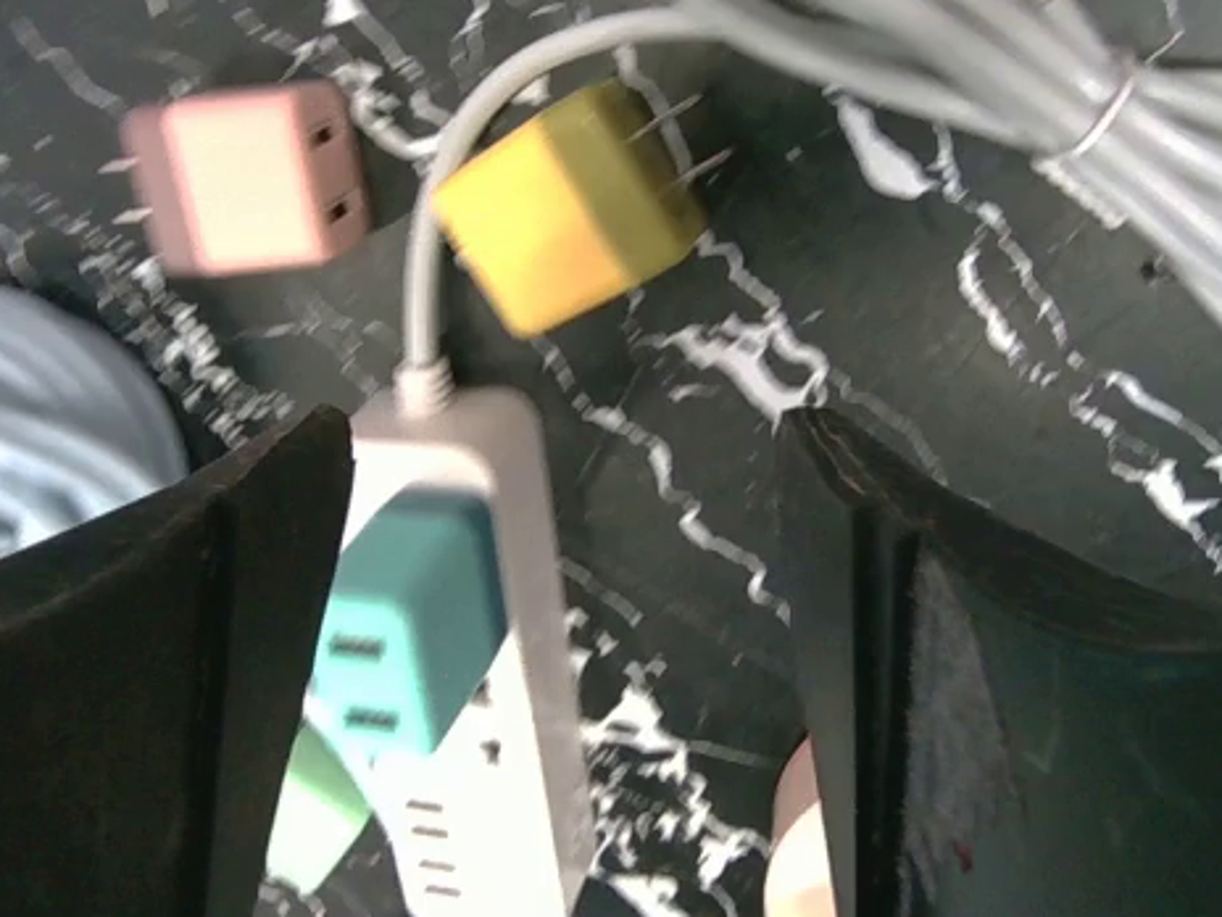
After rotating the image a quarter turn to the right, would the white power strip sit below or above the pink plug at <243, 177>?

below

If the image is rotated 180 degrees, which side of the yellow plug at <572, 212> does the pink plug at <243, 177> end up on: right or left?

right

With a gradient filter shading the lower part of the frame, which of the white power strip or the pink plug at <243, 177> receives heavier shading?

the white power strip

